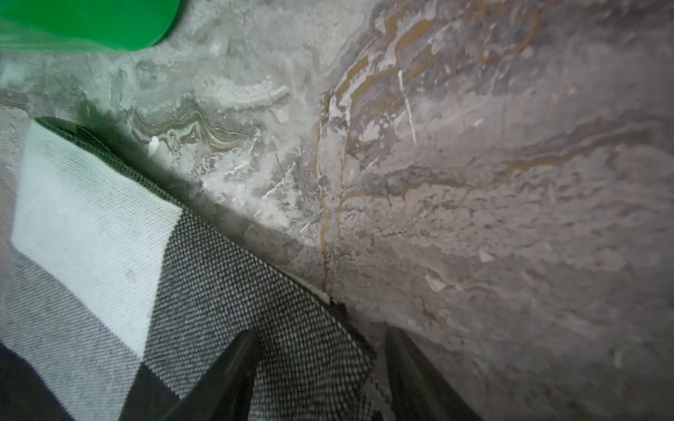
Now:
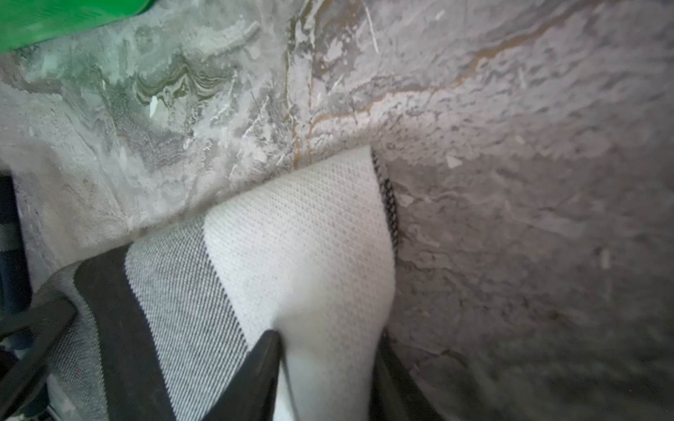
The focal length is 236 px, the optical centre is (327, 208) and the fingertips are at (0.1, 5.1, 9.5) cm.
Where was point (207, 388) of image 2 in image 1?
out of view
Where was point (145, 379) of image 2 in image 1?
out of view
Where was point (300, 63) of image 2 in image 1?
[333, 137]
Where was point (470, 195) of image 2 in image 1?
[500, 289]
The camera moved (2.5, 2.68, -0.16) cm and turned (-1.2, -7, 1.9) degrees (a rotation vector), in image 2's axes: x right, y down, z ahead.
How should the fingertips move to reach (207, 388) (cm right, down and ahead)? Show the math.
Match in image 1: out of view, so can't triangulate
Estimated depth ≈ 11.4 cm
Right of the camera ≈ -5.8 cm
Down from the camera ≈ 8.1 cm
From the fingertips = (right, down, depth) − fingertips = (-5.8, 8.1, 11.4) − (0.1, 5.1, 9.5) = (-5.9, 3.0, 1.9) cm
Between the fingers? no
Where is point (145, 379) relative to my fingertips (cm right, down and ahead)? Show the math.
Match in image 1: out of view, so can't triangulate
Estimated depth ≈ 13.8 cm
Right of the camera ≈ -10.7 cm
Down from the camera ≈ 9.4 cm
From the fingertips = (right, down, depth) − fingertips = (-10.7, 9.4, 13.8) − (0.1, 5.1, 9.5) = (-10.8, 4.3, 4.3) cm
Between the fingers? no
